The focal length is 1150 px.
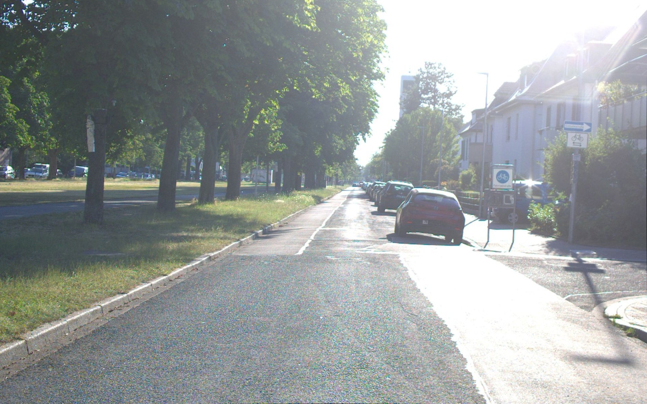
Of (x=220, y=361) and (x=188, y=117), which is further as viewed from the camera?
(x=188, y=117)

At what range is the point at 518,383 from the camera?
369 inches

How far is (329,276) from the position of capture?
1886 centimetres

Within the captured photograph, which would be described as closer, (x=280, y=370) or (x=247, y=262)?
(x=280, y=370)

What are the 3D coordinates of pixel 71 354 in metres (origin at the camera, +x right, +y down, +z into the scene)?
(-2.25, 1.40, 10.43)

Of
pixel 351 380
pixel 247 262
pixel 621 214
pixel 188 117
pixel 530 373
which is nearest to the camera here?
pixel 351 380

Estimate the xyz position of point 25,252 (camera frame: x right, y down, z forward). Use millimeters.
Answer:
(-4777, 875, 18609)

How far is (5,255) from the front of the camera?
17698 millimetres

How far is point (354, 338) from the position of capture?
11616 mm

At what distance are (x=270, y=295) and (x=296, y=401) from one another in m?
7.31

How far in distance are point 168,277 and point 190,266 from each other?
2.61 m

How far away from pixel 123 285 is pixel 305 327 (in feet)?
12.1

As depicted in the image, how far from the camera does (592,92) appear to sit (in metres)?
57.9

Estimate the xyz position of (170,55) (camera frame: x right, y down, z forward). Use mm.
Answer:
(-3319, -3102, 25321)

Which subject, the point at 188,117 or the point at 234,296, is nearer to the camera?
the point at 234,296

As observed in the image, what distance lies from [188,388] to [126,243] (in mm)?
14586

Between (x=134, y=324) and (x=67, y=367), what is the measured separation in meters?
2.81

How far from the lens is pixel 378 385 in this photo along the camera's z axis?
8.99 meters

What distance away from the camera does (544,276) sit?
20.8 m

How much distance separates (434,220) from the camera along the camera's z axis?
3163 cm

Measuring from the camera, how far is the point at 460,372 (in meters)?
9.74

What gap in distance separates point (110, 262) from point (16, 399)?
10.3 meters

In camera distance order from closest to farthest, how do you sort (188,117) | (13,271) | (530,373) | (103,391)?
(103,391), (530,373), (13,271), (188,117)
